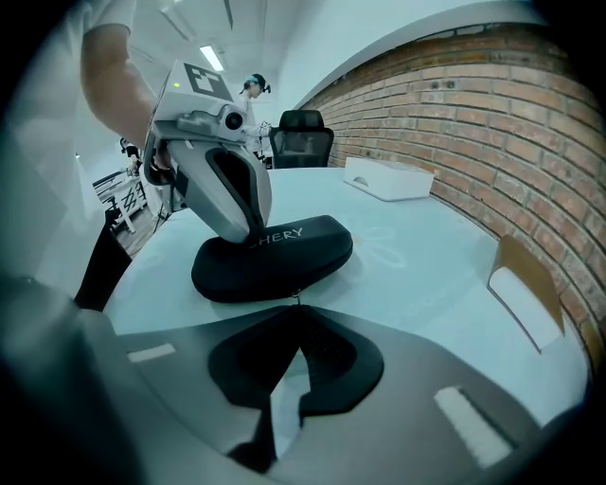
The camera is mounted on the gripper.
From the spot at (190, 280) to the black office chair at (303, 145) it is 119 centimetres.
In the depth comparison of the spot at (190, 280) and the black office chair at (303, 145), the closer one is the spot at (190, 280).
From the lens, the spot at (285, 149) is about 105 centimetres away.
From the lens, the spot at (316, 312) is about 10 centimetres away.
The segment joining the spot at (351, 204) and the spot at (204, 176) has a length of 29 centimetres.
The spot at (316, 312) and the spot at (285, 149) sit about 123 centimetres from each other.
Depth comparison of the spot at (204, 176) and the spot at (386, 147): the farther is the spot at (386, 147).
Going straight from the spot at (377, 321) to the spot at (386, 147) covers 83 centimetres.
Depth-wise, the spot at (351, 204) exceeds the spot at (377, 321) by 21 centimetres.
